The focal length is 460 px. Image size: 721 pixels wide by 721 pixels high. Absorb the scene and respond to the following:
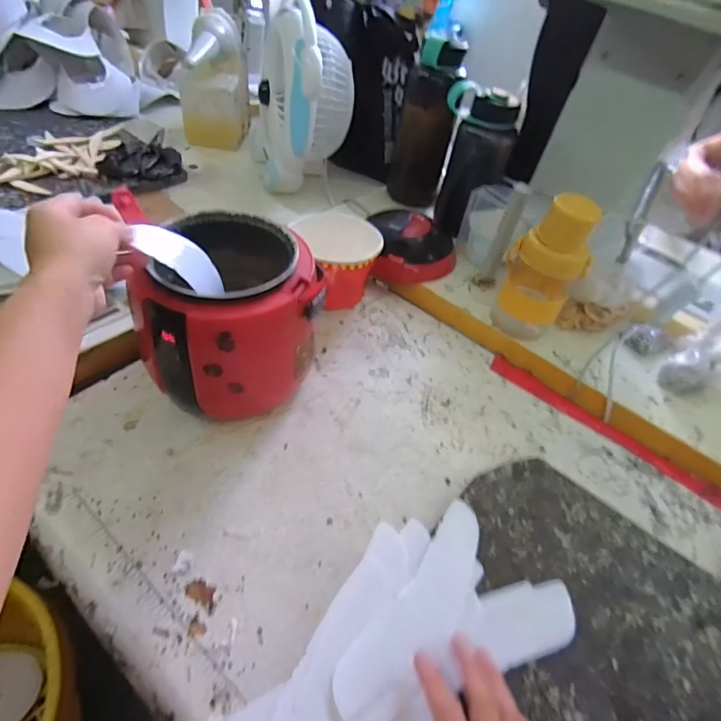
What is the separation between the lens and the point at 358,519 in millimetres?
447

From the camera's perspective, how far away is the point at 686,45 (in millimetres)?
587

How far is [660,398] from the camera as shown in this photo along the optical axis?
0.586 m

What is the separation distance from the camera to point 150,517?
0.428 meters

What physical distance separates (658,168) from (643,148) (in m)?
0.118

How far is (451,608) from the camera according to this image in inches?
14.82

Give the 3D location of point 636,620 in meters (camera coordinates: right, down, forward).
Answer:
(0.236, 0.223, 0.397)

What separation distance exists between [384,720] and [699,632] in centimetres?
28.5

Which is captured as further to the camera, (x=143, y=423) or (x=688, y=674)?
(x=143, y=423)

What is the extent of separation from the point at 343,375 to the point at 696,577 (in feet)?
1.329

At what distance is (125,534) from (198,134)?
0.805m

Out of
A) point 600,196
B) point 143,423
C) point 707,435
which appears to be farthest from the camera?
point 600,196

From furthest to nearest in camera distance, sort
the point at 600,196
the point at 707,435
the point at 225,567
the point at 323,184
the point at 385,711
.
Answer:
the point at 323,184, the point at 600,196, the point at 707,435, the point at 225,567, the point at 385,711

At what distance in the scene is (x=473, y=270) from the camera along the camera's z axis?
0.713m

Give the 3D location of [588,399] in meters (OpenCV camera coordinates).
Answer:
(0.289, 0.049, 0.589)

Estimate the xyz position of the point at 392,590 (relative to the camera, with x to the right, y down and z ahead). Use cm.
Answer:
(2.6, 18.6, 37.5)

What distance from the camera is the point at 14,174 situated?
68.7cm

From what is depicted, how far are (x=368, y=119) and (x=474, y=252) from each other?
1.245 feet

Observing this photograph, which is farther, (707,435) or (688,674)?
(707,435)

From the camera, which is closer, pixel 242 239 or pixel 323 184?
pixel 242 239

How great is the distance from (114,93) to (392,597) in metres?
1.011

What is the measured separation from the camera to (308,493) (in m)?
0.462

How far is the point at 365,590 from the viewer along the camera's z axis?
1.220 ft
